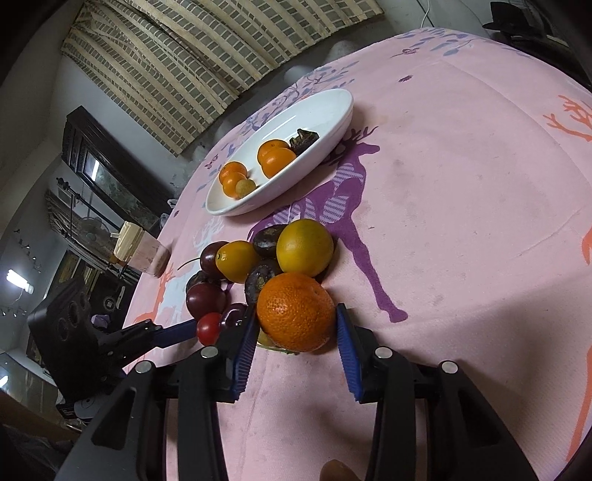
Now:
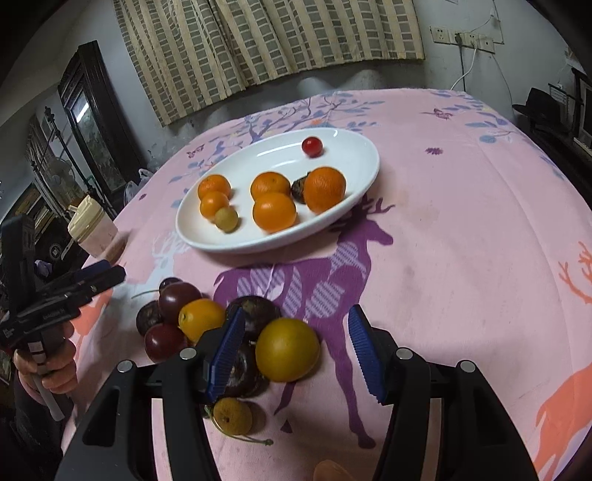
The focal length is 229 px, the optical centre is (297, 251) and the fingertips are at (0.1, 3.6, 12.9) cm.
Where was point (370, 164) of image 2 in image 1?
[347, 104]
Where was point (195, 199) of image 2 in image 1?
[219, 188]
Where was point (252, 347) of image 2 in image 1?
[275, 260]
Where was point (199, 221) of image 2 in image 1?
[225, 200]
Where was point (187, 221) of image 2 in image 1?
[215, 201]
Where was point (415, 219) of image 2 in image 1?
[395, 127]
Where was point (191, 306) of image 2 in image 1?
[224, 246]
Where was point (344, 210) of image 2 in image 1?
[333, 142]
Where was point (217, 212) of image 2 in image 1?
[236, 184]
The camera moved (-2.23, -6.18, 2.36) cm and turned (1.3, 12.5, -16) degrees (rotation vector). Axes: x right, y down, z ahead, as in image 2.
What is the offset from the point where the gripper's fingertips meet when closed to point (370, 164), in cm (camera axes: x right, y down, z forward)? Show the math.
Same point in image 1: (347, 104)
Lens distortion: too large to triangulate
Depth by eye ≈ 22.1 cm
Right of the camera ≈ 7.8 cm
Down from the camera ≈ -9.3 cm
From the fingertips = (right, down, depth) − fingertips = (7.8, -9.3, 22.1) − (0.1, 3.6, 12.9) = (7.7, -12.9, 9.2) cm
Would the fingertips close on that exact spot? no
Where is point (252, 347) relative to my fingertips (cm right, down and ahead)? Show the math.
Same point in image 1: (275, 260)
Lens distortion: too large to triangulate
Depth by eye ≈ 13.7 cm
Right of the camera ≈ -2.9 cm
Down from the camera ≈ 6.2 cm
From the fingertips = (right, down, depth) − fingertips = (-2.9, 6.2, 13.7) − (0.1, 3.6, 12.9) = (-3.0, 2.6, 0.8) cm
Would the fingertips close on that exact spot? no
